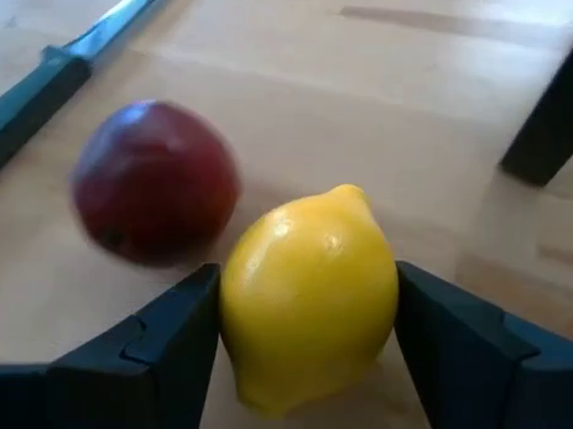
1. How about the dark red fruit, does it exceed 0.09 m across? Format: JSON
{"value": false}
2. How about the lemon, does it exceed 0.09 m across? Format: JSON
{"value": false}
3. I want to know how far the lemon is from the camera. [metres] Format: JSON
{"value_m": 0.083}
